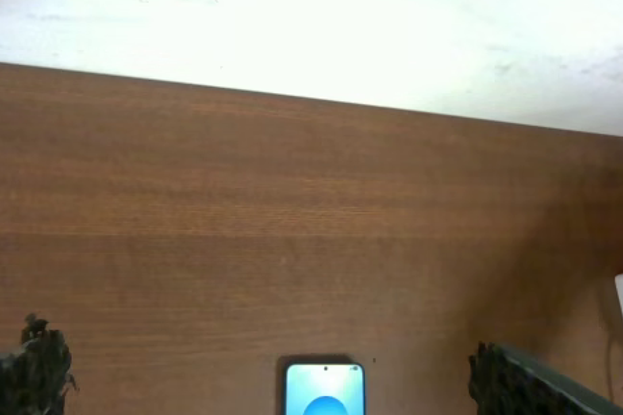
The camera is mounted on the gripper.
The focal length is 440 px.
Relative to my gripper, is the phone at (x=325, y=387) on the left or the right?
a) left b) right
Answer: b
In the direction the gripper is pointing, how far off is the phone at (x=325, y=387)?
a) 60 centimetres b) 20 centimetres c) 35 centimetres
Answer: b
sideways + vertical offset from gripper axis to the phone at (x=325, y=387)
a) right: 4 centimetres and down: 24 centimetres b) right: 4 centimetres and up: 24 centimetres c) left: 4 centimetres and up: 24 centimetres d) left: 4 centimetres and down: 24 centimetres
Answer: a
